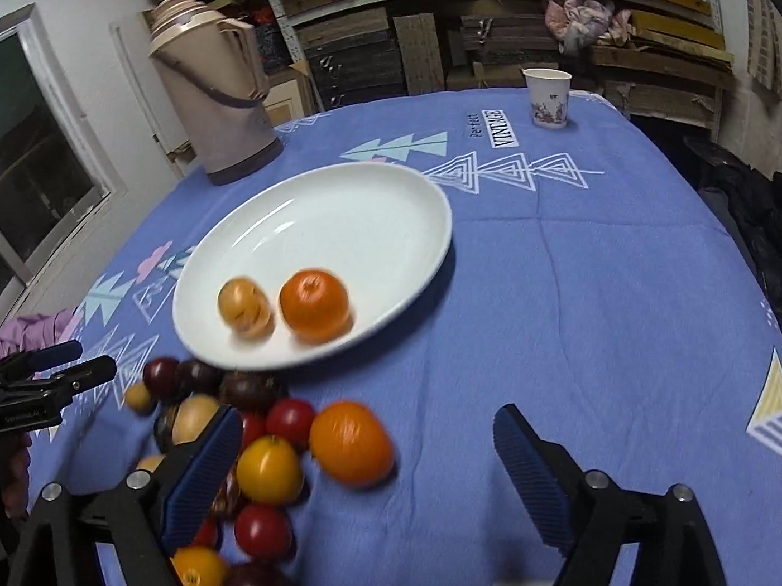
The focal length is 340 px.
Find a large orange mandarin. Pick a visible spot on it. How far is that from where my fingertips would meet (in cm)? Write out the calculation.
Where the fingertips would meet: pixel (370, 412), depth ≈ 12.9 cm
Large orange mandarin: pixel (351, 447), depth ≈ 15.3 cm
Forward = object depth − fingertip depth = 15.3 − 12.9 = 2.4 cm
Right of the fingertips ≈ -0.8 cm
Down from the fingertips ≈ 2.4 cm
Distance = √(forward² + right² + down²) = √(2.4² + (-0.8)² + 2.4²) = 3.5 cm
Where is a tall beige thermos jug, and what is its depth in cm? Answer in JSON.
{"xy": [206, 57], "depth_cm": 38.6}
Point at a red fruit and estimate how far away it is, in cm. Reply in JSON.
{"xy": [262, 530], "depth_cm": 14.4}
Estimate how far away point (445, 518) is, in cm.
14.9
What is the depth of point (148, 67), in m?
1.059
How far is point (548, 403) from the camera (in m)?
0.172
